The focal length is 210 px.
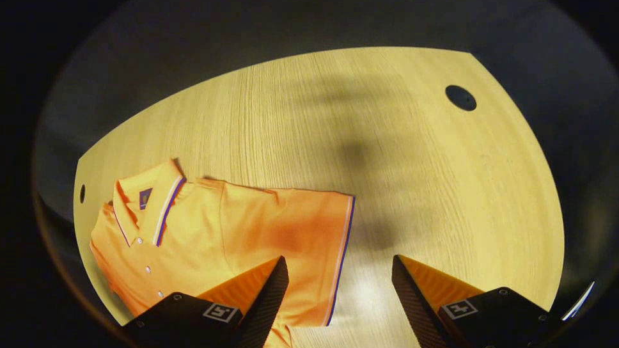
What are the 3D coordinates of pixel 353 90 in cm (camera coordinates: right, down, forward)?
(5.5, -12.5, 24.4)

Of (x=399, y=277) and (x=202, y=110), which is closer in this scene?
(x=399, y=277)

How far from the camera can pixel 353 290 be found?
17.4 cm

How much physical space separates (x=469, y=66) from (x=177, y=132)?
1.701ft

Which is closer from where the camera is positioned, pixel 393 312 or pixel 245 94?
pixel 393 312

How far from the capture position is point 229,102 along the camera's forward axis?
0.270 m

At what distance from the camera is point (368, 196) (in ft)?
0.649

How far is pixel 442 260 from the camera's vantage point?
6.34 inches

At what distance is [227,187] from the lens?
0.223 meters

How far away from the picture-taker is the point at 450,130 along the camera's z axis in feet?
0.666

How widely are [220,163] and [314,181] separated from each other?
119mm

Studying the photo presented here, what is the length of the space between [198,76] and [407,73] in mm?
344

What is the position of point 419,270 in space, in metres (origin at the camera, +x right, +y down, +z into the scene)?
(0.067, 0.070, 0.102)

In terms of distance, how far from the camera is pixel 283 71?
0.905 ft

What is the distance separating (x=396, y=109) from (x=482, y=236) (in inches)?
8.09

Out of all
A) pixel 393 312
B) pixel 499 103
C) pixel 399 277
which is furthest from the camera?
pixel 499 103

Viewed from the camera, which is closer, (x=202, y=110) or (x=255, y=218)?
(x=255, y=218)

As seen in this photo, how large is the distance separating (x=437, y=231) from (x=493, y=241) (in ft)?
0.295

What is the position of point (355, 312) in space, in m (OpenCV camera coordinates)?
(0.043, 0.166, 0.166)

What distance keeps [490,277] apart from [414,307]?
181 mm

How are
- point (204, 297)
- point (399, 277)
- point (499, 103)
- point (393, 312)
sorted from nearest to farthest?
point (204, 297) < point (399, 277) < point (393, 312) < point (499, 103)

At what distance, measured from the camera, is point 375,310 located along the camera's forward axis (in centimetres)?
16.3

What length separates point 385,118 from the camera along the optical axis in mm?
223
